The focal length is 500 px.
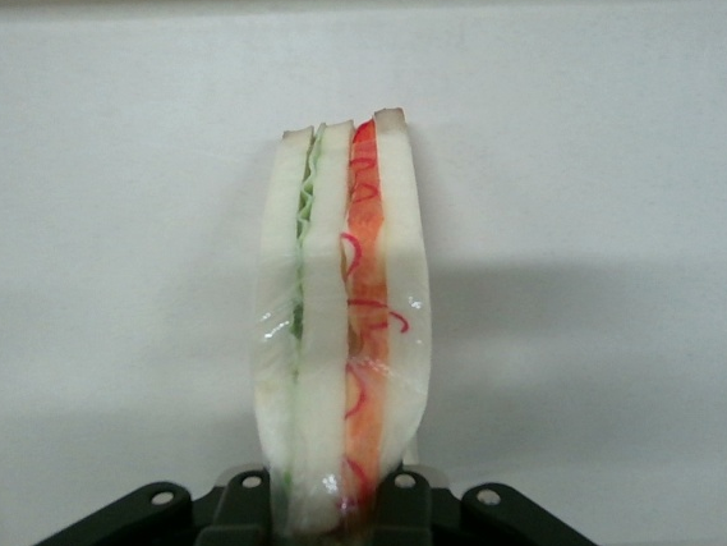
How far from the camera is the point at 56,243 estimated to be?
0.204 m

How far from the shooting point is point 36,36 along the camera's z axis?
0.191 m

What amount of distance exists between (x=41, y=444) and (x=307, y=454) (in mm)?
164

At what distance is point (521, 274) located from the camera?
204 millimetres

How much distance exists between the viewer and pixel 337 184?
15.6 centimetres

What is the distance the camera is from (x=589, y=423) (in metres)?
0.215

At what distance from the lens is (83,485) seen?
222 millimetres

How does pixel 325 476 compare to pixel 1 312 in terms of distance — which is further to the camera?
pixel 1 312

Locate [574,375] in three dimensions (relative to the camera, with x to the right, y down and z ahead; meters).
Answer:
(0.092, 0.044, 0.211)

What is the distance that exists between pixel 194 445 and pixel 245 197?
111 millimetres

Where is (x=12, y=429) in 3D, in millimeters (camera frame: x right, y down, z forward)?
(-152, 68, 218)

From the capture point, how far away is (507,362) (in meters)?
0.210

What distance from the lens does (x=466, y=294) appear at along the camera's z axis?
20.6 cm

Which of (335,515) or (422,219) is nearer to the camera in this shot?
(335,515)

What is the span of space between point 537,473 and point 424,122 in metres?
0.161

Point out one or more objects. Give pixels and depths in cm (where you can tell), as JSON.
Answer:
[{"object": "tray", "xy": [607, 201]}, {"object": "sandwich", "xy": [341, 317], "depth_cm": 13.0}]

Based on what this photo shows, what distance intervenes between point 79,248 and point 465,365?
0.547 ft

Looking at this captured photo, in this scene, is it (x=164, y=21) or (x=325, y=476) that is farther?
(x=164, y=21)
